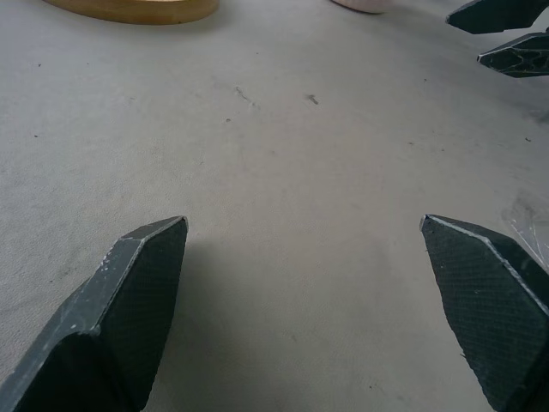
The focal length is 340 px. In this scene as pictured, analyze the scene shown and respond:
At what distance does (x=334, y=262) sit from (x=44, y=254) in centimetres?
8.6

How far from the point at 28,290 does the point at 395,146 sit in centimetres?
15.5

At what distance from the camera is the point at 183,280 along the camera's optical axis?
98 mm

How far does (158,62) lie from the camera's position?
0.538 ft

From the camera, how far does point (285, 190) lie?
0.127 meters

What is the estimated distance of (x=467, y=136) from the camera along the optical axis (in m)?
0.192

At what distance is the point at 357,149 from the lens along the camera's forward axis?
15.6 cm

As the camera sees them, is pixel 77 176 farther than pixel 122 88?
No

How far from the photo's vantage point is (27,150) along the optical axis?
113 mm

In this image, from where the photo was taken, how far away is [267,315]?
3.72 inches

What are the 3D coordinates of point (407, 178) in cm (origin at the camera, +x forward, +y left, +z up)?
(15.1, -5.9, 1.3)

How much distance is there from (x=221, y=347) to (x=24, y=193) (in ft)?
0.251

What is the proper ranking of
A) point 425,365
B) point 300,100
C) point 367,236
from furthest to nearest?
1. point 300,100
2. point 367,236
3. point 425,365

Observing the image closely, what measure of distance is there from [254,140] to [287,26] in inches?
5.26

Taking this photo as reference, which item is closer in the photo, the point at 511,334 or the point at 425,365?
the point at 511,334

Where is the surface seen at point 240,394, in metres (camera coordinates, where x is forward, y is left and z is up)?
(0.082, 0.008, -0.046)

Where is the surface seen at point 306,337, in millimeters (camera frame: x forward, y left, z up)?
(93, -9, -36)

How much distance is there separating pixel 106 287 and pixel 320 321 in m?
0.058

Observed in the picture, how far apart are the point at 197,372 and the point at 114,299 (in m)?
0.035

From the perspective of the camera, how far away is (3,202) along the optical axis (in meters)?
0.100

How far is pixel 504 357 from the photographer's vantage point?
0.065 m

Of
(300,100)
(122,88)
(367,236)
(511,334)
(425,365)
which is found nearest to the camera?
(511,334)

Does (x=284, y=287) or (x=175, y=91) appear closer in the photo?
(x=284, y=287)
